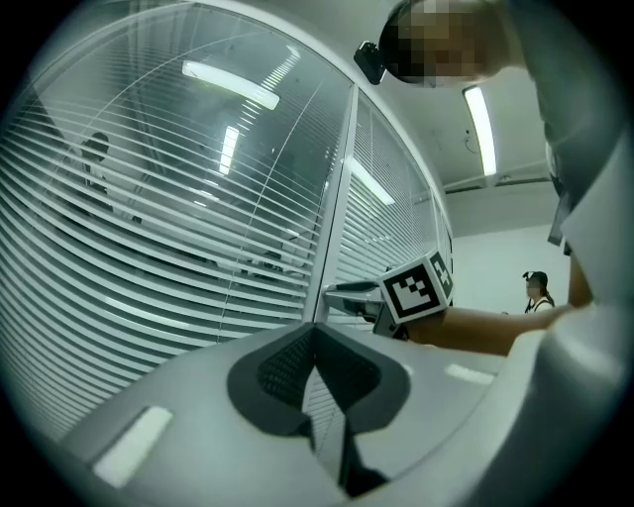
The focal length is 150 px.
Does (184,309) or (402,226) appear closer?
(184,309)

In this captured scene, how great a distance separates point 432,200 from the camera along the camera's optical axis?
1.194 m

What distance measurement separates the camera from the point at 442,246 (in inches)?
48.49

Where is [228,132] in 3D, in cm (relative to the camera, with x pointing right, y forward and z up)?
(-18.1, 22.9, 24.3)

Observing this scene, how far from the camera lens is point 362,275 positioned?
0.426 meters

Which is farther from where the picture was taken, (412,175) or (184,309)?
(412,175)

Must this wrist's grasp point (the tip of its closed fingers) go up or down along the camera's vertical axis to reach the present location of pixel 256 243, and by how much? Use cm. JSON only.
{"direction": "up", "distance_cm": 6.8}

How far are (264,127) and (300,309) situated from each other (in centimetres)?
41.9

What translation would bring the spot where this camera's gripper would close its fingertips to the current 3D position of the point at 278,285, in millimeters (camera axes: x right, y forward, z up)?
(-81, 166, -12)

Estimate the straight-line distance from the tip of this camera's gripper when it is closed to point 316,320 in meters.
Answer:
0.184

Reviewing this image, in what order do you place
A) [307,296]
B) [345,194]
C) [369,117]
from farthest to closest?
1. [369,117]
2. [345,194]
3. [307,296]

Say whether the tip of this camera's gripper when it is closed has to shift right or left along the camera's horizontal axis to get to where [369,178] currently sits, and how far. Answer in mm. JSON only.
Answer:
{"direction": "right", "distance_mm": 185}

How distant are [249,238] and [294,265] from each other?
10.4 centimetres

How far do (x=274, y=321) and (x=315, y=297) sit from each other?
0.299ft

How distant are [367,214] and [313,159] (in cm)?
24.1

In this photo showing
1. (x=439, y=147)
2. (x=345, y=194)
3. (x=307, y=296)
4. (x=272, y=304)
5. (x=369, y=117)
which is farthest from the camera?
(x=439, y=147)

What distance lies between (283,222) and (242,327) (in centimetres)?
21.1

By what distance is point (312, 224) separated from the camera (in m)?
0.336

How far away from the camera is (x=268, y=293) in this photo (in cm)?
26.6

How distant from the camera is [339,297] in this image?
260 millimetres

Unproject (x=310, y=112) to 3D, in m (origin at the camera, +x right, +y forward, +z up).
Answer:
(-0.022, 0.370, 0.440)

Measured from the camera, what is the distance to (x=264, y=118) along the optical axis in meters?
0.277

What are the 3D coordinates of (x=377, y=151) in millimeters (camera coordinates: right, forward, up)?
(289, 608, 482)

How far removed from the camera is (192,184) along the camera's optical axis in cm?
19.4

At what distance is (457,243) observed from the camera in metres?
1.915

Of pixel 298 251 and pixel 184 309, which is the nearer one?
pixel 184 309

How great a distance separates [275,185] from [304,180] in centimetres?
7.7
